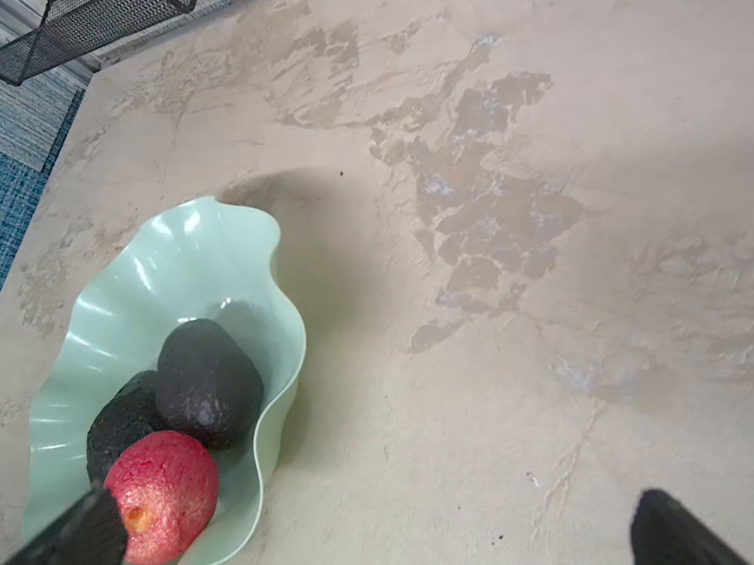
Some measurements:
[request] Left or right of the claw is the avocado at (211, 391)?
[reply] left
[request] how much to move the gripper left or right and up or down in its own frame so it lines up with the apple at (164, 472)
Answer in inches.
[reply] left 4.0 in, then down 5.1 in
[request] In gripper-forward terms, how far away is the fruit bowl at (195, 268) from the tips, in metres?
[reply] 0.260 m
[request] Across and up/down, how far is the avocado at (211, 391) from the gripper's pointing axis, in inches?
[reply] left 3.6 in, then down 4.8 in
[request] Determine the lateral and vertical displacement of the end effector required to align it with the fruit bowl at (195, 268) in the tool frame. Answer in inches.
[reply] left 4.9 in, then down 4.1 in
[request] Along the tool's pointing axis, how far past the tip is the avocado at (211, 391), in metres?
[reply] 0.165 m
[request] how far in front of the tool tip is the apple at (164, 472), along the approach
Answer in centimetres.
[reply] 12.0 cm
